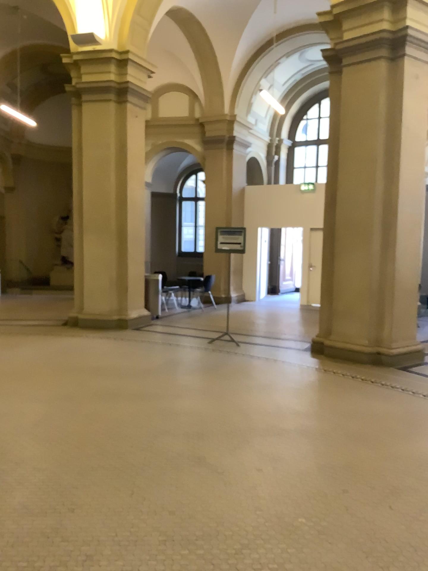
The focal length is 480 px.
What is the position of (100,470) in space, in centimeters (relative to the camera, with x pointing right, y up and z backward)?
(-76, -130, -325)

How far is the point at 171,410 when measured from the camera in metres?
4.39

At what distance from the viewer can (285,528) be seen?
2.65 meters

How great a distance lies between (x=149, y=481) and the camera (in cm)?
312

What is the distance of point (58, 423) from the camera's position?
4.02 meters

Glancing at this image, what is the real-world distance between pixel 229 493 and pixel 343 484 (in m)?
0.77

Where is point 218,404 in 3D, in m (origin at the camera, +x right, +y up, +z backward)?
(0.05, -1.19, -4.60)

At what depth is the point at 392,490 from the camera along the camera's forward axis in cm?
308

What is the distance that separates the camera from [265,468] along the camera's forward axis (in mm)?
3336

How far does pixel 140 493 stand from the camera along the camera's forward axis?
9.78 feet

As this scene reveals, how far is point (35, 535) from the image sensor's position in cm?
254

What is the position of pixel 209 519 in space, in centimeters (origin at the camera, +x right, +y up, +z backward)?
(-2, -136, -272)

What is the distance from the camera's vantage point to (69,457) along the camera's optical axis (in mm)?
3432

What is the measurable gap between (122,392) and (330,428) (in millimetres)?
2045
